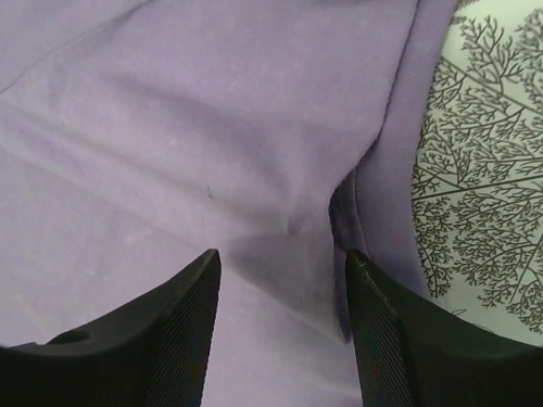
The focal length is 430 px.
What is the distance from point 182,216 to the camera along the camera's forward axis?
7.36 inches

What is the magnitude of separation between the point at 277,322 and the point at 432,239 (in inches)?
3.12

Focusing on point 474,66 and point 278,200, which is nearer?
point 474,66

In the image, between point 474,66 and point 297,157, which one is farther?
point 297,157

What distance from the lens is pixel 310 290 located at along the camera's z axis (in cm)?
16.6

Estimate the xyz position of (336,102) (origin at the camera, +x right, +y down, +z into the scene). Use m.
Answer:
(0.023, -0.035, 0.147)

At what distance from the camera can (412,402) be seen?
6.9 centimetres

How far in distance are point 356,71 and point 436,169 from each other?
0.142 ft

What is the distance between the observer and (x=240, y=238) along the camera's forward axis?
175 millimetres

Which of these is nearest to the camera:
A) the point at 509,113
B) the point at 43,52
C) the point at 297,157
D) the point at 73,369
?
the point at 73,369

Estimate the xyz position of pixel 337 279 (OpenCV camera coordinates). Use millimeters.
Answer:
(25, 29, 160)

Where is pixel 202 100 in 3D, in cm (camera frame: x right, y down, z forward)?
(-2.7, -4.1, 16.9)

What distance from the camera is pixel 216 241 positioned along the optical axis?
184 mm

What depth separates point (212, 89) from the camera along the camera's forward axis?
0.167m

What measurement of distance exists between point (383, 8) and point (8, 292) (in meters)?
0.303

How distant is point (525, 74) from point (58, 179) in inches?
8.77

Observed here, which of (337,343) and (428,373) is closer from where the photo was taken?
(428,373)

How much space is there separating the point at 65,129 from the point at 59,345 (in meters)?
0.156

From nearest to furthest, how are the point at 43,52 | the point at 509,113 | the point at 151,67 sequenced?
the point at 509,113
the point at 151,67
the point at 43,52

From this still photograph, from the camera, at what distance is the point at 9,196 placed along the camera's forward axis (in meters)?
0.261

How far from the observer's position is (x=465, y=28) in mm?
127

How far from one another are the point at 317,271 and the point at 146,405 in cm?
9.7

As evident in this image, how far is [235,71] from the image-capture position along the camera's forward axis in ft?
0.527
